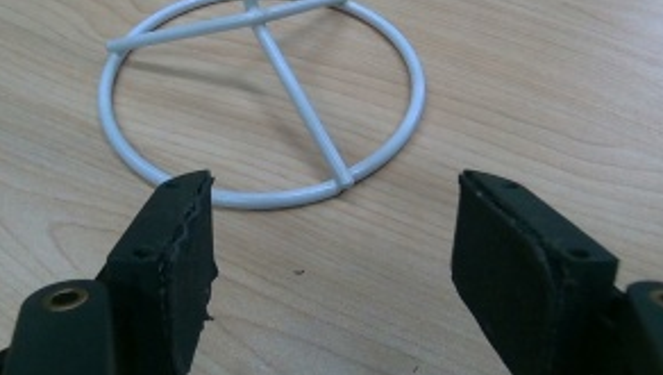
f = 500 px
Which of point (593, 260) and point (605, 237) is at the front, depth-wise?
point (593, 260)

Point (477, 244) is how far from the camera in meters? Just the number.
0.096

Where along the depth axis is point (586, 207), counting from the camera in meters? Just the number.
0.181

